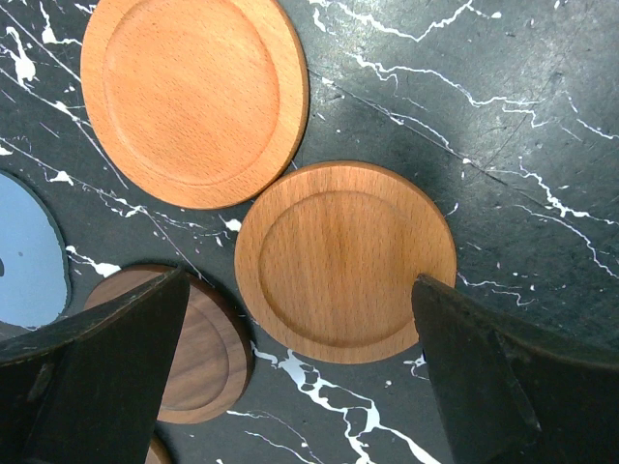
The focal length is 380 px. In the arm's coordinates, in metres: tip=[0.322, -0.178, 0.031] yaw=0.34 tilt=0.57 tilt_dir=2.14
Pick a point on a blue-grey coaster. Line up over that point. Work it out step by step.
Blue-grey coaster: at (29, 251)
Spot straight below the gripper: (301, 274)
Gap right in the picture: about -0.135 m
Gap up in the picture: about -0.002 m
Picture right, in the arm's axes = (cos(yaw), sin(yaw)) = (cos(0.34), sin(0.34)) = (0.943, 0.333)
Picture up, in the arm's axes = (-sin(yaw), cos(yaw)) = (-0.333, 0.943)
Move = gap right * picture right + gap up * picture up = -0.135 * (0.943, 0.333) + (-0.002) * (-0.333, 0.943) = (-0.127, -0.047) m
New position = tip + move = (0.322, -0.178) + (-0.127, -0.047) = (0.195, -0.225) m
Distance to move = sqrt((-0.127)^2 + (-0.047)^2) = 0.135 m
Lined up before the move (within 0.02 m)? 0.135 >= 0.02, so no
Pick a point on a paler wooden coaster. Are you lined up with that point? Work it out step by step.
Paler wooden coaster: at (343, 261)
Spot straight below the gripper: (301, 274)
Gap right in the picture: about 0.017 m
Gap up in the picture: about 0.007 m
Picture right, in the arm's axes = (cos(yaw), sin(yaw)) = (cos(0.34), sin(0.34)) = (0.943, 0.333)
Picture up, in the arm's axes = (-sin(yaw), cos(yaw)) = (-0.333, 0.943)
Move = gap right * picture right + gap up * picture up = 0.017 * (0.943, 0.333) + 0.007 * (-0.333, 0.943) = (0.014, 0.012) m
New position = tip + move = (0.322, -0.178) + (0.014, 0.012) = (0.336, -0.166) m
Distance to move = sqrt(0.014^2 + 0.012^2) = 0.018 m
Lined up (within 0.02 m)? 0.018 < 0.02, so yes
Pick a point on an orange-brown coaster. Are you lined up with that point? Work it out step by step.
Orange-brown coaster: at (193, 97)
Spot straight below the gripper: (301, 274)
Gap right in the picture: about -0.041 m
Gap up in the picture: about 0.068 m
Picture right, in the arm's axes = (cos(yaw), sin(yaw)) = (cos(0.34), sin(0.34)) = (0.943, 0.333)
Picture up, in the arm's axes = (-sin(yaw), cos(yaw)) = (-0.333, 0.943)
Move = gap right * picture right + gap up * picture up = -0.041 * (0.943, 0.333) + 0.068 * (-0.333, 0.943) = (-0.061, 0.050) m
New position = tip + move = (0.322, -0.178) + (-0.061, 0.050) = (0.261, -0.128) m
Distance to move = sqrt((-0.061)^2 + 0.050^2) = 0.079 m
Lined up (within 0.02 m)? 0.079 >= 0.02, so no
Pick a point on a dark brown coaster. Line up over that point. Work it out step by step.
Dark brown coaster: at (198, 358)
Spot straight below the gripper: (301, 274)
Gap right in the picture: about -0.051 m
Gap up in the picture: about -0.050 m
Picture right, in the arm's axes = (cos(yaw), sin(yaw)) = (cos(0.34), sin(0.34)) = (0.943, 0.333)
Picture up, in the arm's axes = (-sin(yaw), cos(yaw)) = (-0.333, 0.943)
Move = gap right * picture right + gap up * picture up = -0.051 * (0.943, 0.333) + (-0.050) * (-0.333, 0.943) = (-0.031, -0.064) m
New position = tip + move = (0.322, -0.178) + (-0.031, -0.064) = (0.291, -0.242) m
Distance to move = sqrt((-0.031)^2 + (-0.064)^2) = 0.071 m
Lined up before the move (within 0.02 m)? 0.071 >= 0.02, so no
